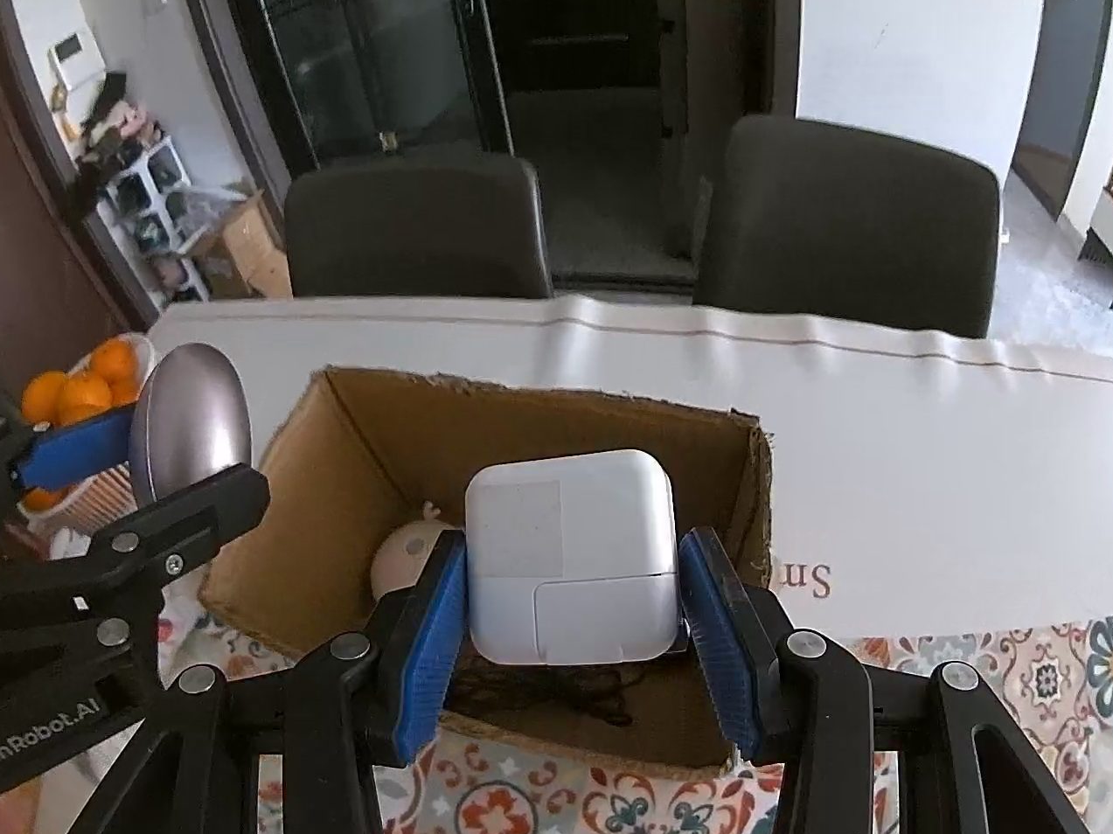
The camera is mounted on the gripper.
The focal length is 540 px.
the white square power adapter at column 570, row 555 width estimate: 4.2cm.
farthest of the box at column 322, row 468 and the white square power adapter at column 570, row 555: The box.
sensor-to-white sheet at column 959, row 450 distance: 35.9cm.
